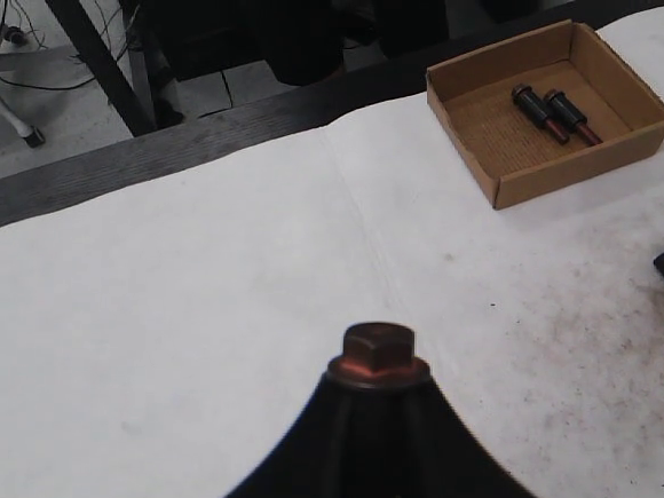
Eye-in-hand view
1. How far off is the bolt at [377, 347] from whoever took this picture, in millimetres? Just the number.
108
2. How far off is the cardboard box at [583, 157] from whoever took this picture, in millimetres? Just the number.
451
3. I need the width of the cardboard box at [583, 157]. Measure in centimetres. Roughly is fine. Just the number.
17
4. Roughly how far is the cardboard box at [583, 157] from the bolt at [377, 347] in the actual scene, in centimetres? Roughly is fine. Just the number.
39
